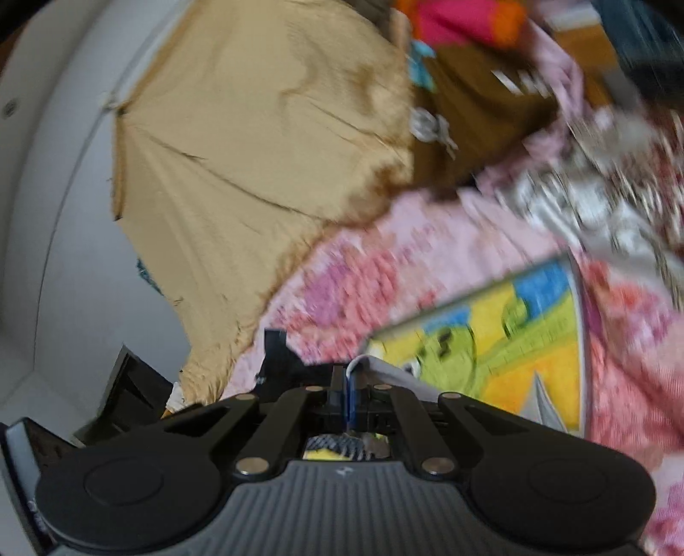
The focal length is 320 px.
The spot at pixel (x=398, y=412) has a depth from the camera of 0.08 metres.
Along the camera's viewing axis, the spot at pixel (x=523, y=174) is 0.36 metres out.
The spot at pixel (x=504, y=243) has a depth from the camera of 0.37 metres.
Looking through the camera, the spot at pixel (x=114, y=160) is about 0.97 metres away.
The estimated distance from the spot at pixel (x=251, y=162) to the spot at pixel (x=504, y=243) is 0.75 metres.
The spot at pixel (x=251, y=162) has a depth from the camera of 0.84 metres.
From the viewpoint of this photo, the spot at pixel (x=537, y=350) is 0.26 metres away.
